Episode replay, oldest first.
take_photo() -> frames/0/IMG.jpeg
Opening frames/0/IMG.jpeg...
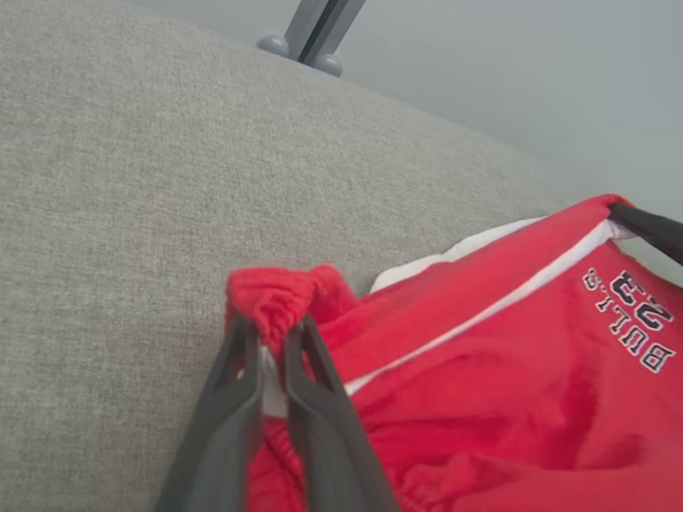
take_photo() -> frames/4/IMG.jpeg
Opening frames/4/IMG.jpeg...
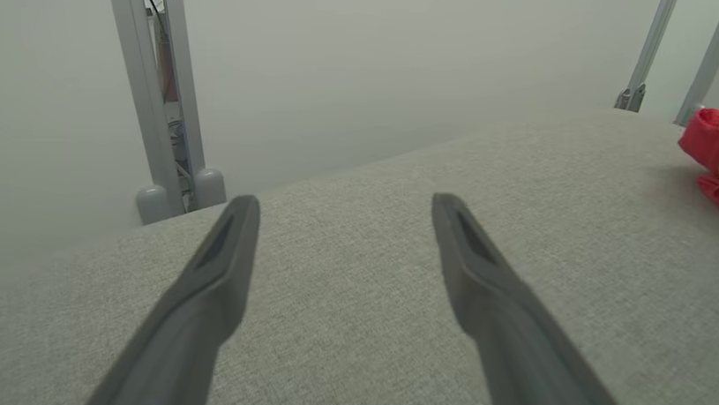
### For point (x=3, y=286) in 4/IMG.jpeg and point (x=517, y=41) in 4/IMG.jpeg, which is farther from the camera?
point (x=517, y=41) in 4/IMG.jpeg

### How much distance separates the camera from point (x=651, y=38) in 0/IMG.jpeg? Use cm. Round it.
66 centimeters

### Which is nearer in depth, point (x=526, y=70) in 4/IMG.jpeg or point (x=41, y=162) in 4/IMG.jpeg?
point (x=41, y=162) in 4/IMG.jpeg

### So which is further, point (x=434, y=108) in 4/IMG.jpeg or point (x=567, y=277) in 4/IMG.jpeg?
point (x=434, y=108) in 4/IMG.jpeg

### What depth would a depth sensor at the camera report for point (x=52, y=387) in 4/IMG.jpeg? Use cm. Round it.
19 centimeters

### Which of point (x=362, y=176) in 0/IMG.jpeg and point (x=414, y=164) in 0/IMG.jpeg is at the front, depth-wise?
point (x=362, y=176) in 0/IMG.jpeg

